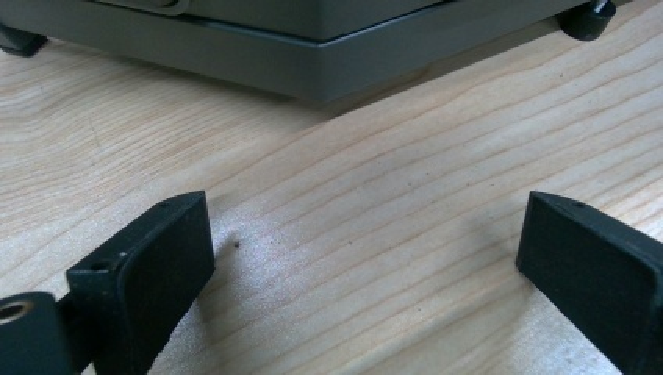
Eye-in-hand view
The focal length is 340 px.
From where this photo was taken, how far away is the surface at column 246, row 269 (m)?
0.131 m.

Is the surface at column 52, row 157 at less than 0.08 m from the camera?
No.

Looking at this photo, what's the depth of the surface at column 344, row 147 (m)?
0.161 m.

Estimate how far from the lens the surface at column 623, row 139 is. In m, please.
0.165 m.

